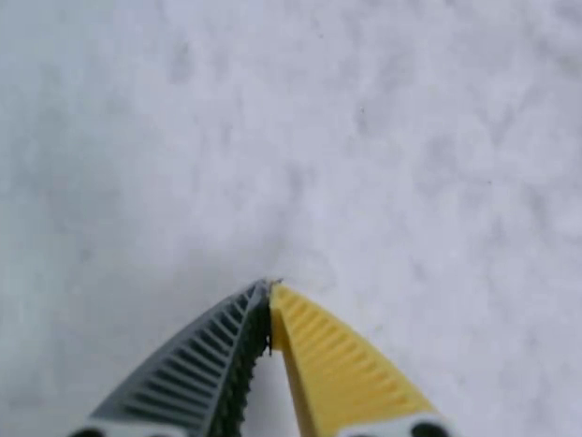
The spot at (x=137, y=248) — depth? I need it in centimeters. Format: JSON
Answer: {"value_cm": 13.5}
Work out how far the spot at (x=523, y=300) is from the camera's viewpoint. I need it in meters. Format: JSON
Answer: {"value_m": 0.122}
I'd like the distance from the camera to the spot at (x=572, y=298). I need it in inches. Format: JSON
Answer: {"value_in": 4.8}
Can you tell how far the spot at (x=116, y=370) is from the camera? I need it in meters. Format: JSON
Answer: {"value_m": 0.133}
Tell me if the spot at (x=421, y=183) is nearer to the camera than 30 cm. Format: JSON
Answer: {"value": true}
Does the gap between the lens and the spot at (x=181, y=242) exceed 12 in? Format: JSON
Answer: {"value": false}
